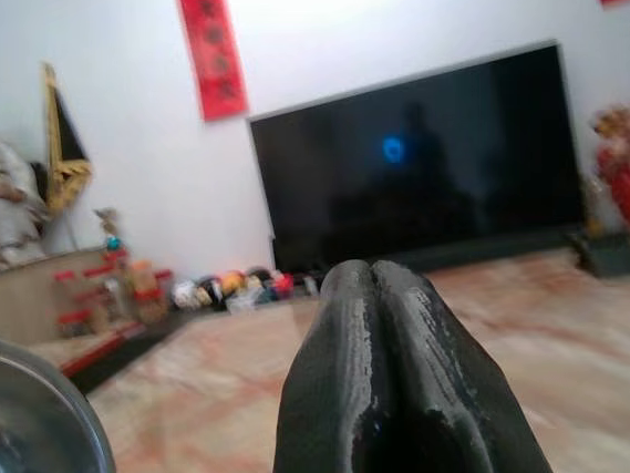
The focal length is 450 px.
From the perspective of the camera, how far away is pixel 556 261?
779 mm

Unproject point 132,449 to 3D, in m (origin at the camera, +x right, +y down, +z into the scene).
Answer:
(-0.190, 0.221, 0.476)

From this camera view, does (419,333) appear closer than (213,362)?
Yes

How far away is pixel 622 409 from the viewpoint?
1.125 feet

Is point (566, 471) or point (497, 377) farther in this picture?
point (566, 471)

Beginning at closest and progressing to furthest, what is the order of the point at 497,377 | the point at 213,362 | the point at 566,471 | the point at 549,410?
the point at 497,377 < the point at 566,471 < the point at 549,410 < the point at 213,362

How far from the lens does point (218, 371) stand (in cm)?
63.5

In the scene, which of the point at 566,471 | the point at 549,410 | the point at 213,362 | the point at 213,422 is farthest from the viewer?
the point at 213,362

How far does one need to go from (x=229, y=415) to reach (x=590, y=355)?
37.6 centimetres

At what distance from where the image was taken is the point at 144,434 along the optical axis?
1.642ft

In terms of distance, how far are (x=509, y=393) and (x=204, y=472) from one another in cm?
40.0

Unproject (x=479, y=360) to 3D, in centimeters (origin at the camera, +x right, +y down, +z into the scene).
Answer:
(2.5, 1.9, 6.7)

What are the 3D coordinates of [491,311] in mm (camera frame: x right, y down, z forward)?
(240, 103, 608)

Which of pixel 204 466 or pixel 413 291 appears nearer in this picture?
pixel 413 291

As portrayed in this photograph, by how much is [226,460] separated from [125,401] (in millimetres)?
268

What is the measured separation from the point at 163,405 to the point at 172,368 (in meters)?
0.144

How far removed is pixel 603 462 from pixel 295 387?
32.5cm

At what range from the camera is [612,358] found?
1.371 ft

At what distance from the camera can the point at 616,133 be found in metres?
1.327

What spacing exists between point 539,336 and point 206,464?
373mm

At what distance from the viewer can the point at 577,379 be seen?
397 millimetres

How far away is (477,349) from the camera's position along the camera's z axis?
0.071 meters

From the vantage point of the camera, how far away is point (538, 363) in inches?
17.35
